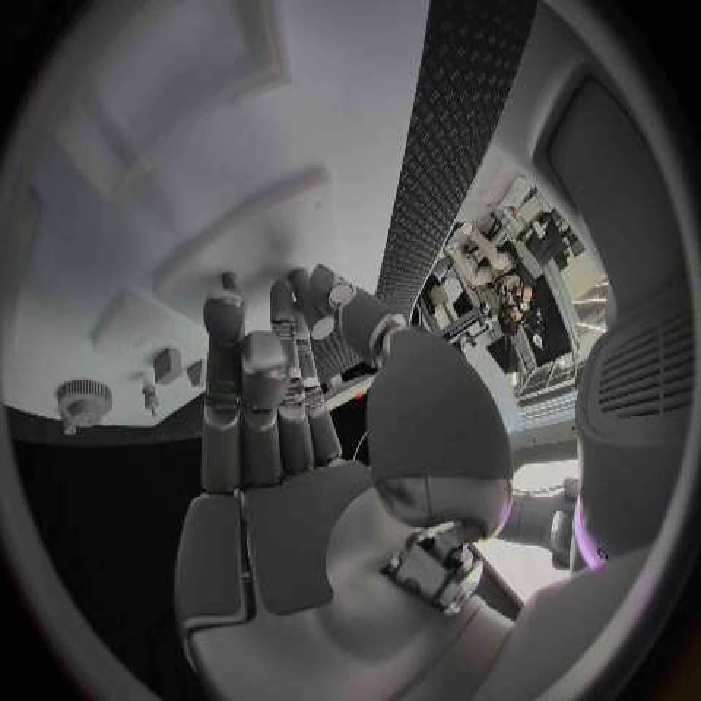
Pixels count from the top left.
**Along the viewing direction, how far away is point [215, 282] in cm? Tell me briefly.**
10.2 cm.

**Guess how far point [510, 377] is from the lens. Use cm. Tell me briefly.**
243.4 cm, roughly.

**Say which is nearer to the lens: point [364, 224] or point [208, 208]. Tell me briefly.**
Should be point [208, 208].

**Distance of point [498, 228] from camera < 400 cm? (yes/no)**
Yes.

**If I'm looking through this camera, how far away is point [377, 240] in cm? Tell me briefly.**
About 15.5 cm.

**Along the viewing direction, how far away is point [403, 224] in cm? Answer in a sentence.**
The depth is 16.0 cm.

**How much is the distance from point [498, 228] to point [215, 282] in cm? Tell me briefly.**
roughly 300.5 cm

